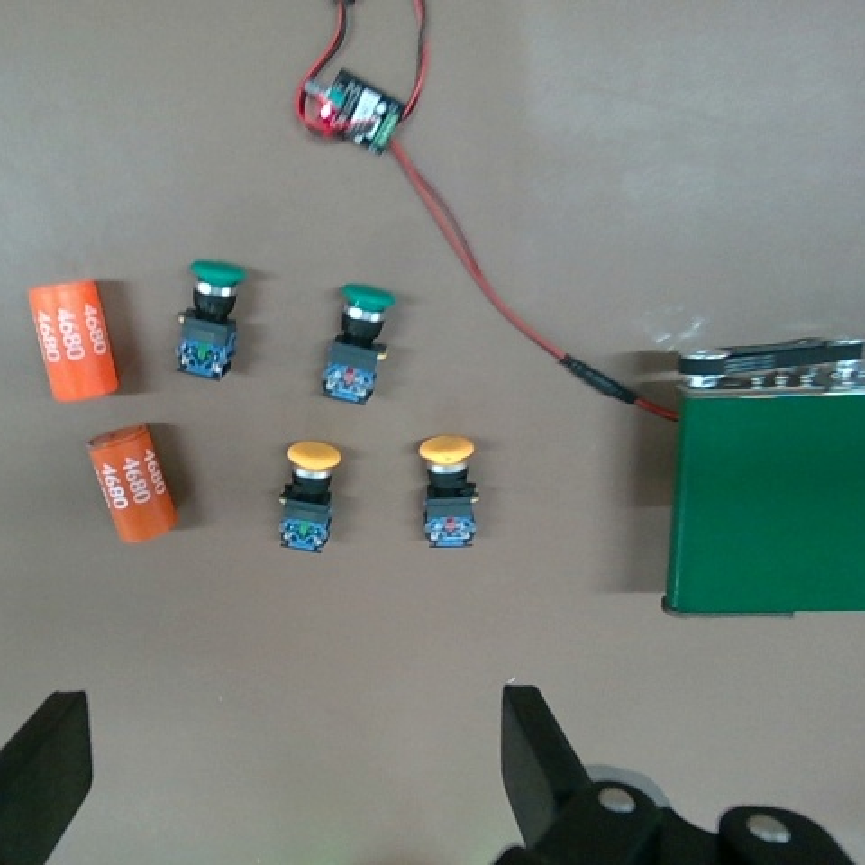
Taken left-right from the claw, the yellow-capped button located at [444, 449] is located 0.081 m to the right.
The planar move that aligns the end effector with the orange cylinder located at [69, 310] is 0.180 m to the left and 0.123 m up.
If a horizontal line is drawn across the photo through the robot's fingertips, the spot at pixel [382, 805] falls below it.
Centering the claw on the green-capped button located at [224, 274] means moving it 0.072 m to the left and 0.147 m up.
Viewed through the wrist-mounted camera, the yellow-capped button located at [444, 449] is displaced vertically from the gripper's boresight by 0.026 m up.
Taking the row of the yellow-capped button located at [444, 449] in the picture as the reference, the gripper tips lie below it.
